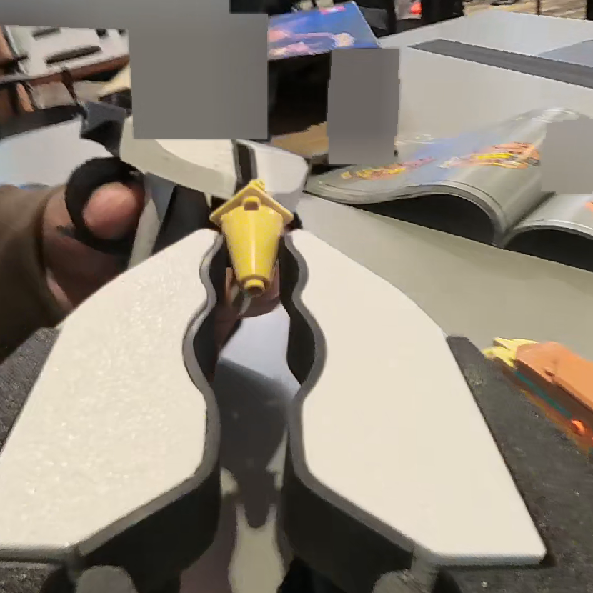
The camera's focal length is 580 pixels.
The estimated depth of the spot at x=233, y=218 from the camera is 13.6 centimeters.
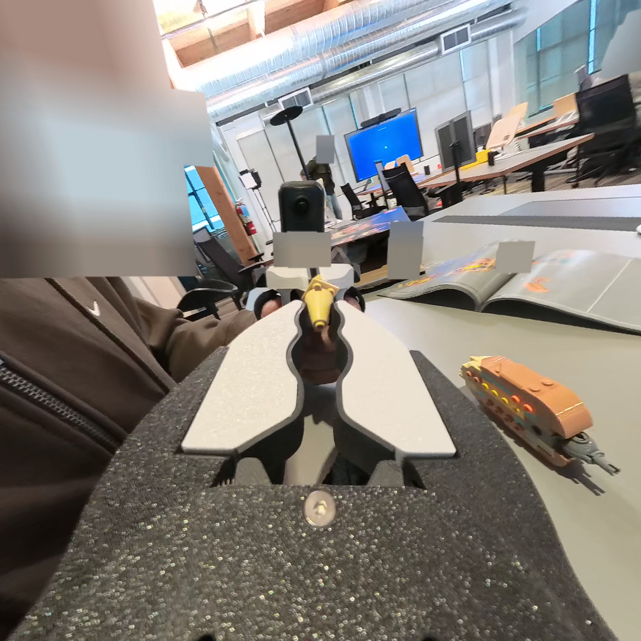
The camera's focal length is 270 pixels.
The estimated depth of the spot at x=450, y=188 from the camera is 216.9 centimeters.
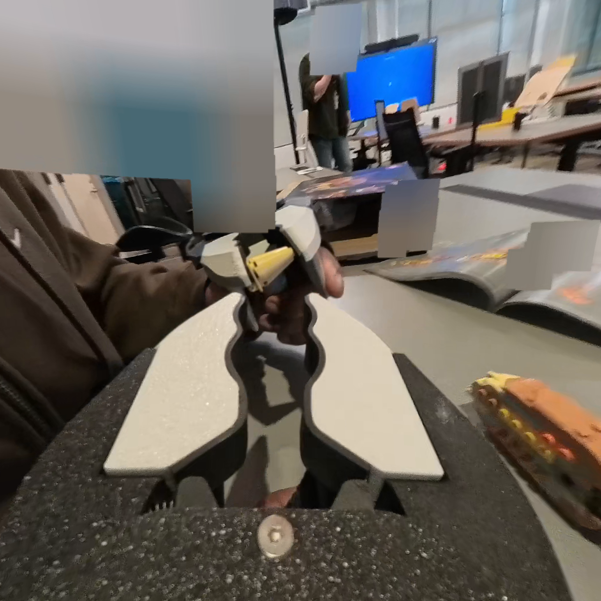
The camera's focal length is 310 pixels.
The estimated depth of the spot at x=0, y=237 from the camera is 17.7 centimeters.
